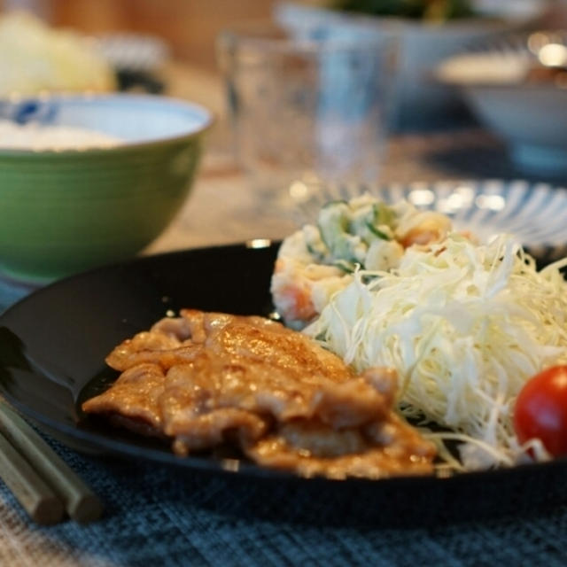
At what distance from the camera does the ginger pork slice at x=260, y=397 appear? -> About 46 centimetres.
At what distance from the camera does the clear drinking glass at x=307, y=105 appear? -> About 83 centimetres.
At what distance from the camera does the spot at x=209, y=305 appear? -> About 59 centimetres.
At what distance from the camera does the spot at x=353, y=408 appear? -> About 46 centimetres.
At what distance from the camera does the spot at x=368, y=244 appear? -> About 57 centimetres.
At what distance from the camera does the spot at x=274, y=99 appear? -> About 82 centimetres.
